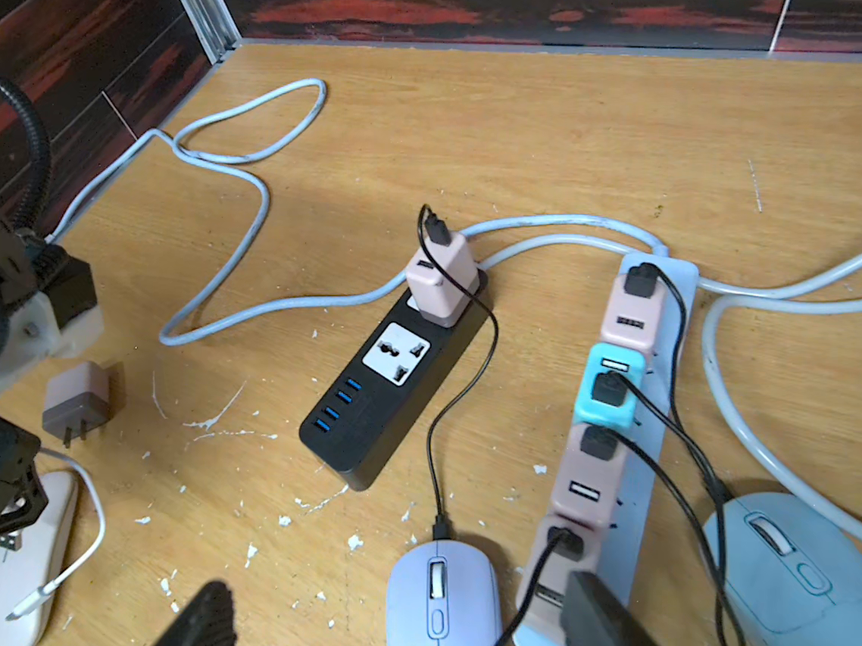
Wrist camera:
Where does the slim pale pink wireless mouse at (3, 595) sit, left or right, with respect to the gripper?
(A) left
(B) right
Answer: A
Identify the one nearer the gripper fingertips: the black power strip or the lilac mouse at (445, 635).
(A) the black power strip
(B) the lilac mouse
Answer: B
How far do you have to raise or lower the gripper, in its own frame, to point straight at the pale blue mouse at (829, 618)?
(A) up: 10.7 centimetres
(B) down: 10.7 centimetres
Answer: B
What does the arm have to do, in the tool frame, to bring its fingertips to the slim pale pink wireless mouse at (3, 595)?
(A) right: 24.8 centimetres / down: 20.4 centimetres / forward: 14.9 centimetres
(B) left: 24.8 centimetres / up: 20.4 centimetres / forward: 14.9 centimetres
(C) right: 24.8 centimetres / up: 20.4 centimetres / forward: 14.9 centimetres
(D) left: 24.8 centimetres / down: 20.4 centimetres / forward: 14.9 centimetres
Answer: D
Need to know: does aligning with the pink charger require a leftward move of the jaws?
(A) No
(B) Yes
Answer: B
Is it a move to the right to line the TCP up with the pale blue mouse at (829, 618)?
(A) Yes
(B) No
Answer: A
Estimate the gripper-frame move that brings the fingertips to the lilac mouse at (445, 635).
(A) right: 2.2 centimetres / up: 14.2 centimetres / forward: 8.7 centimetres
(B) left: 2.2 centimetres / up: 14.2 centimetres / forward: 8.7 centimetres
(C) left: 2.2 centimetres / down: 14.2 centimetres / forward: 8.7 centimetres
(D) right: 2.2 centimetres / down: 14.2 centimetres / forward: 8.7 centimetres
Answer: D
